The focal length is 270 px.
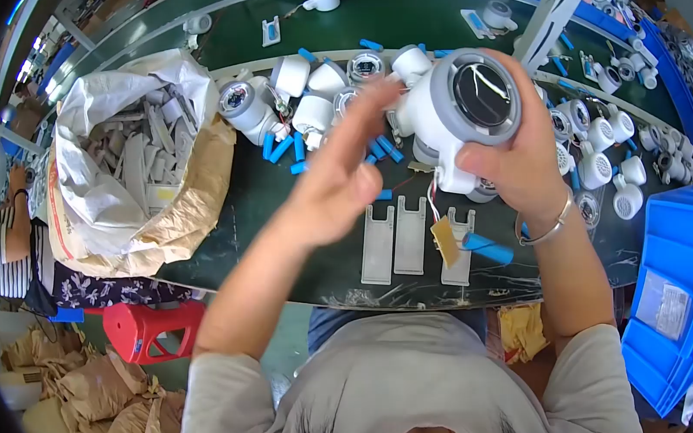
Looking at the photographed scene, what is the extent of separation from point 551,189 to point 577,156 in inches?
13.31

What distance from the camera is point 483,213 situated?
34.2 centimetres

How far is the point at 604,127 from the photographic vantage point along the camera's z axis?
0.980 feet

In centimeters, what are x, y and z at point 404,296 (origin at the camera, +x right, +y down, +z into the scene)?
(7.7, 10.9, 34.6)

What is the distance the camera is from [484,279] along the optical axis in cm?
33.5

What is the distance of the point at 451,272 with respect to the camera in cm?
34.0

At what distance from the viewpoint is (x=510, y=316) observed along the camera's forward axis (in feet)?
2.717

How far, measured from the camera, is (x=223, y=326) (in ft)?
0.761

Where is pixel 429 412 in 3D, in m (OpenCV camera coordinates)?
(0.063, 0.159, 0.165)

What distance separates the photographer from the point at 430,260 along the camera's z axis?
13.80 inches

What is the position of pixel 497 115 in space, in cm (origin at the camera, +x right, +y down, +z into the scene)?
(8.3, -5.7, 12.3)

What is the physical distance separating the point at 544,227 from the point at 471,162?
0.105m

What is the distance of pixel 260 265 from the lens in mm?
219

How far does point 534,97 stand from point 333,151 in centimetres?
14.0

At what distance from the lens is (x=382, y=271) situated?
352mm
